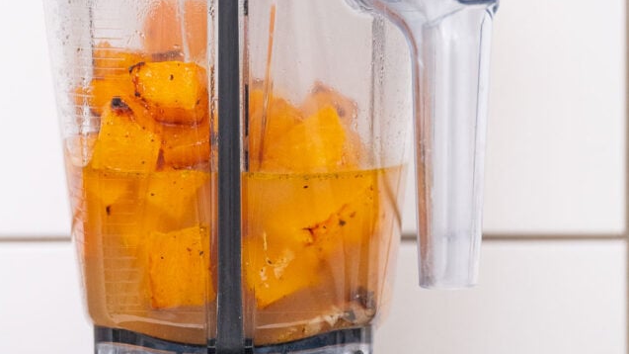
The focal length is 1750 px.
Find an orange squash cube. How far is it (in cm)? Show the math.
Position in the image: (308, 144)
Opposite edges: (262, 165), (344, 128)
Apparent span = sqrt((344 - 262)^2 + (165 - 128)^2) = 90 px
Actual span ≈ 3.8 cm
Depth = focal length * actual span / apparent span = 1750 * 3.8 / 90 = 73.9 cm
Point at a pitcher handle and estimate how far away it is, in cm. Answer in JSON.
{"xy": [440, 78], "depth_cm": 70.8}
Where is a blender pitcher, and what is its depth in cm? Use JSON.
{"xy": [252, 74], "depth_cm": 74.2}
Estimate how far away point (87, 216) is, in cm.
76.7
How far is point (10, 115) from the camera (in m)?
0.927
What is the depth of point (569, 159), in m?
0.931
